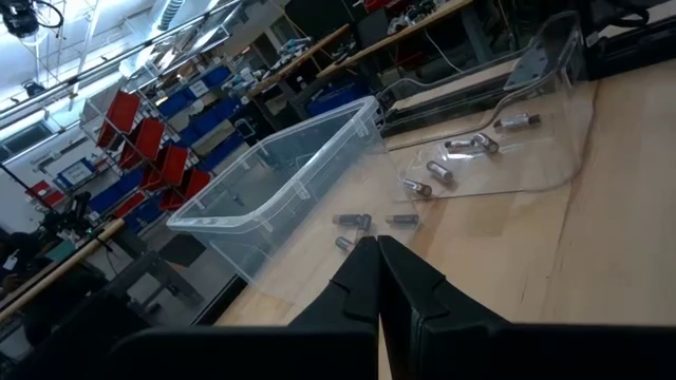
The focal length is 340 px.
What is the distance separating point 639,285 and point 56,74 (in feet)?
18.688

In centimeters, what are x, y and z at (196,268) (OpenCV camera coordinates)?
(-126.4, 66.8, 300.6)

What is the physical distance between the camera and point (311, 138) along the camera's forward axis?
38.8 centimetres

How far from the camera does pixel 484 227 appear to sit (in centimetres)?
32.9

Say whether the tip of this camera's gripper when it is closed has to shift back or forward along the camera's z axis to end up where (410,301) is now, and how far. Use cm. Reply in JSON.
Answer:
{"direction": "back", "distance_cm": 4.2}

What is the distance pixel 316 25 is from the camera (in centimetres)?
412.4

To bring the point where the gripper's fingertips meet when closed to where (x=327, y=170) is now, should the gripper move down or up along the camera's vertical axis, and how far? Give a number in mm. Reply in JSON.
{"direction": "up", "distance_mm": 37}

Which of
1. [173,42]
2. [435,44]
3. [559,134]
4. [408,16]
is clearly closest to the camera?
[559,134]

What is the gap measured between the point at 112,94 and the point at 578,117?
3.804 m

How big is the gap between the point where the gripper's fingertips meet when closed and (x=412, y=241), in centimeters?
27.6

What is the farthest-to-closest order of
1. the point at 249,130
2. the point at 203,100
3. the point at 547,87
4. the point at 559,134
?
the point at 203,100 → the point at 249,130 → the point at 547,87 → the point at 559,134

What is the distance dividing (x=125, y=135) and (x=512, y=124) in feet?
11.187

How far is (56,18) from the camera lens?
3889 mm

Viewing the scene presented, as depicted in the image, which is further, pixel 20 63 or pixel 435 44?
pixel 20 63

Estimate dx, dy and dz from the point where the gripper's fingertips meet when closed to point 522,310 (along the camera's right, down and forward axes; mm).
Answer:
(120, 65, 132)

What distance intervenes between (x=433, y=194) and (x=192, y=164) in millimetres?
3482

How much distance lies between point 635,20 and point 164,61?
564.7 cm

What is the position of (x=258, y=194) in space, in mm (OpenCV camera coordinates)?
(-114, 2, 475)

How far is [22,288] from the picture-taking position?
1.956 meters

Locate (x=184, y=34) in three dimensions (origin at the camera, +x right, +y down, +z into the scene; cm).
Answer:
(-230.5, -234.7, 501.4)

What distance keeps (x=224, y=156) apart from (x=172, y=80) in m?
1.592

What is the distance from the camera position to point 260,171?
46.8cm

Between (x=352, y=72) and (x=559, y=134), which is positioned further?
(x=352, y=72)

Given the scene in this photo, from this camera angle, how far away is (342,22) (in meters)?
3.810

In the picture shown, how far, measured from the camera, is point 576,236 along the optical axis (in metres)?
0.264

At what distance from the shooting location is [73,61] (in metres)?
4.306

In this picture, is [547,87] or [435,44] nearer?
[547,87]
